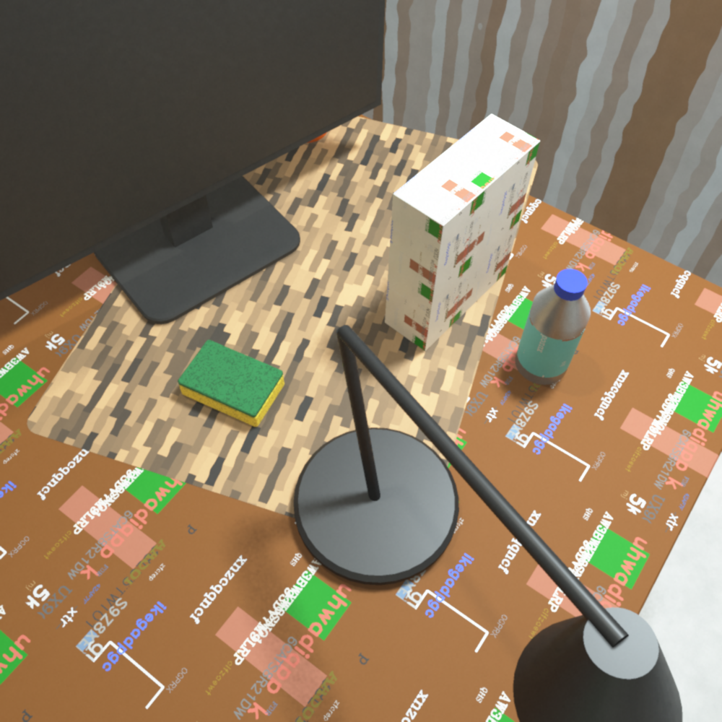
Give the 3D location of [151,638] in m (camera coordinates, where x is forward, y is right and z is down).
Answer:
(0.698, -0.191, 0.253)

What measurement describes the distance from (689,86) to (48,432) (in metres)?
0.980

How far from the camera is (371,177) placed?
3.389ft

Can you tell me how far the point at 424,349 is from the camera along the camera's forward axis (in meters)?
0.875

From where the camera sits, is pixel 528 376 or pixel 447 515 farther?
pixel 528 376

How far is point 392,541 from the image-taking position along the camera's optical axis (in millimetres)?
733

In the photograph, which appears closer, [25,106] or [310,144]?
[25,106]

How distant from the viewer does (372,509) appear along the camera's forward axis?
751 millimetres

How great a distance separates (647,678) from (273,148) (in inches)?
28.22

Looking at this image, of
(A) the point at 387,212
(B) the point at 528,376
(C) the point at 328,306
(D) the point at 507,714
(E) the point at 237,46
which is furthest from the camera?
(A) the point at 387,212

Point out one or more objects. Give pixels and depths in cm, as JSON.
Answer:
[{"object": "bottle", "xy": [554, 329], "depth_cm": 77.1}, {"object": "sponge", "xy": [232, 383], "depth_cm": 81.9}]

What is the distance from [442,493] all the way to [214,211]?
18.66 inches

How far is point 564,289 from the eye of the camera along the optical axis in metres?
0.743

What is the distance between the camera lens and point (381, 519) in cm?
74.5

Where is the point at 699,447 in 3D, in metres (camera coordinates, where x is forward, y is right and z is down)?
(0.814, 0.359, 0.092)

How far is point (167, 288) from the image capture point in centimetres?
91.1

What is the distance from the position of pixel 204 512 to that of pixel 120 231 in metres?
0.330

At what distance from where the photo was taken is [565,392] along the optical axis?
0.849 meters
